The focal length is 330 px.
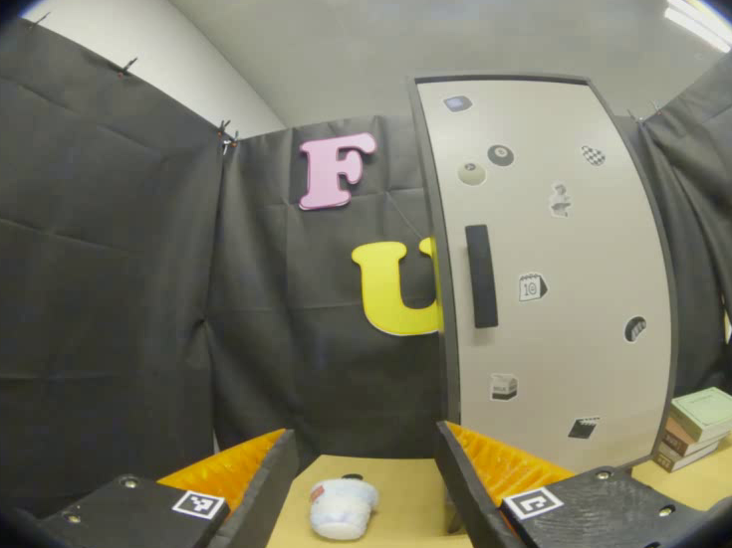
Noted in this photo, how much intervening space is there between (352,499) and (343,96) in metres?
2.994

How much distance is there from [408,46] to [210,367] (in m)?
2.613

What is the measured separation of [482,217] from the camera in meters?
0.440

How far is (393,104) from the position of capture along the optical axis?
251.8 centimetres

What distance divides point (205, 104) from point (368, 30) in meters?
1.300

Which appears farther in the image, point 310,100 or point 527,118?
point 310,100

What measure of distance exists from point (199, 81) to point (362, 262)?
1756 millimetres

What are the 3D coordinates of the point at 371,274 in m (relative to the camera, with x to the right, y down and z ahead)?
(0.019, 0.000, 0.987)

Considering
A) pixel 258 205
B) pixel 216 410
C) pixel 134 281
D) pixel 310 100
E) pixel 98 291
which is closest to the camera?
pixel 98 291

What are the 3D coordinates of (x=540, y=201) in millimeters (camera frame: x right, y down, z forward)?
(266, -126, 424)

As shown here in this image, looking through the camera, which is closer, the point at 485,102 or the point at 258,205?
the point at 485,102

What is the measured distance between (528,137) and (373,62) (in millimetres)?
2257

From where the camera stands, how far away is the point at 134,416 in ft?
2.008

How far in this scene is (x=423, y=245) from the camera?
0.982 m

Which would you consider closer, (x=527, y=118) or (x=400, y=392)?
(x=527, y=118)

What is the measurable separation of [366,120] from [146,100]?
876mm

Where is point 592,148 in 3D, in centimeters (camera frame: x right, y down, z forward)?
(39.1, -24.5, 40.8)

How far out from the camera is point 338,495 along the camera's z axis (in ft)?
1.538

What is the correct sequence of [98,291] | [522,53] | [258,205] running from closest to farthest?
1. [98,291]
2. [258,205]
3. [522,53]

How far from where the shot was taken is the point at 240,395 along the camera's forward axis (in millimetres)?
948

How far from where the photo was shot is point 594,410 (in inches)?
13.63

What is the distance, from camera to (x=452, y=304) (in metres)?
0.437

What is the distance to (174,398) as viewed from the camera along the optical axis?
77.6 centimetres
